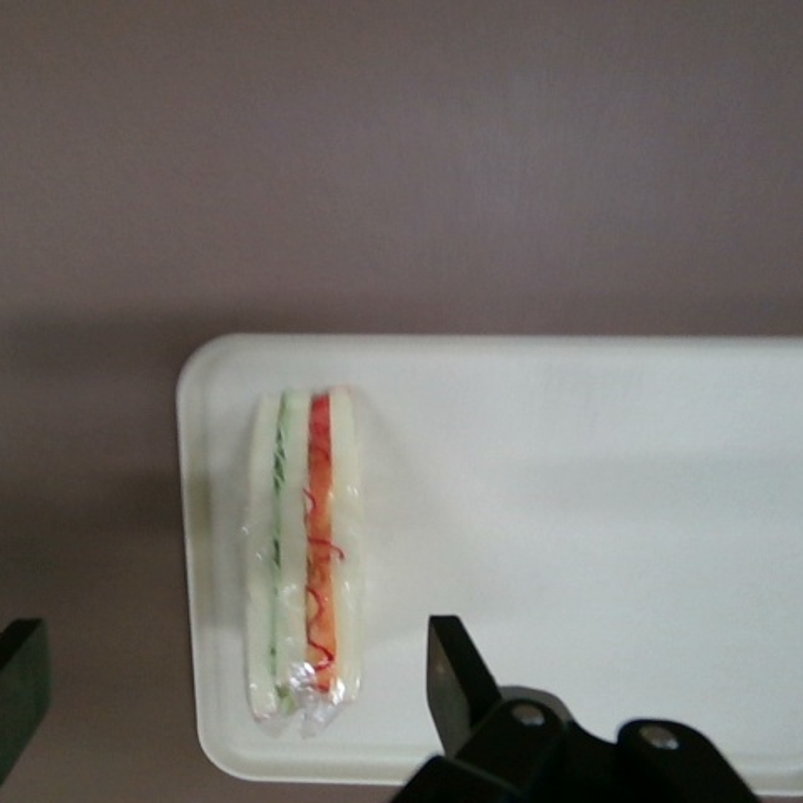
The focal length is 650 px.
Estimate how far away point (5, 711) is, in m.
0.126
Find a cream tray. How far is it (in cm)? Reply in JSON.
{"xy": [618, 537], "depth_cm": 34.2}
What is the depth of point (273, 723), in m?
0.378
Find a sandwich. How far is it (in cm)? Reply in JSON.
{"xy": [305, 561], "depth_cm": 29.1}
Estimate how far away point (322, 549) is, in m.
0.292
